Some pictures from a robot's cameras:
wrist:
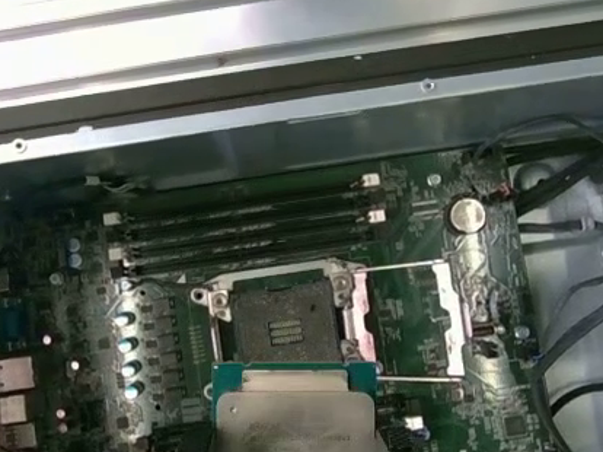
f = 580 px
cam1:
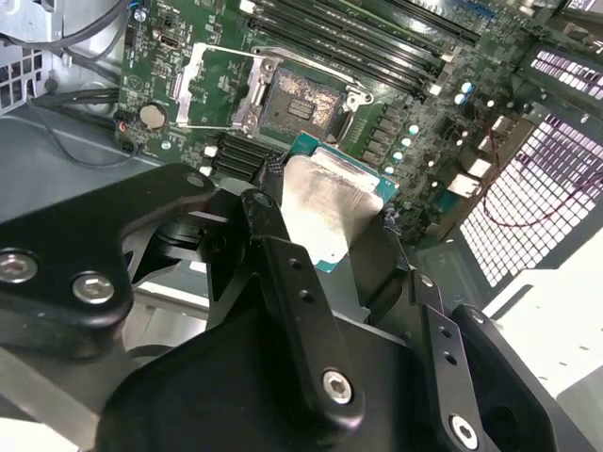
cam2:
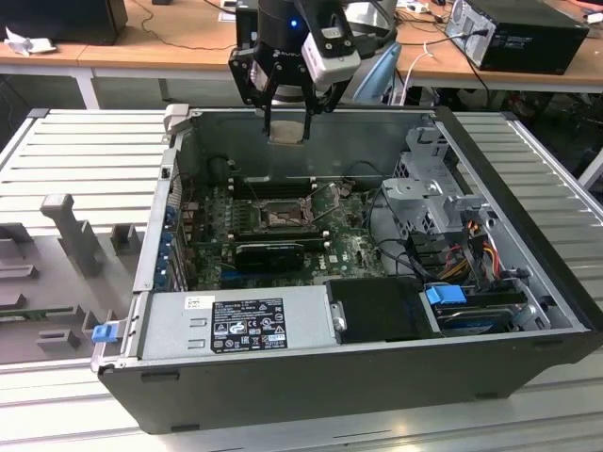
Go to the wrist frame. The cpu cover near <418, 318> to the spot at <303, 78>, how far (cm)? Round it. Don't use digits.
Nineteen centimetres.
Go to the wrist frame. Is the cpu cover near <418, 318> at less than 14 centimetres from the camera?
No.
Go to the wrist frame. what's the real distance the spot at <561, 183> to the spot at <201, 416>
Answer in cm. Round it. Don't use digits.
Twenty-five centimetres.
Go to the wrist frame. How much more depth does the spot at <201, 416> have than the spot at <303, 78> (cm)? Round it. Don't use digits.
Thirteen centimetres.
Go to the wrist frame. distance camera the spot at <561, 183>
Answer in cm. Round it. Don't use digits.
Thirty-six centimetres.
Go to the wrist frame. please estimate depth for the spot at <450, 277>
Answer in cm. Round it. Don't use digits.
Thirty-four centimetres.
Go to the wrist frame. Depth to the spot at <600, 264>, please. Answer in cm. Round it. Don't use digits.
Thirty-six centimetres.
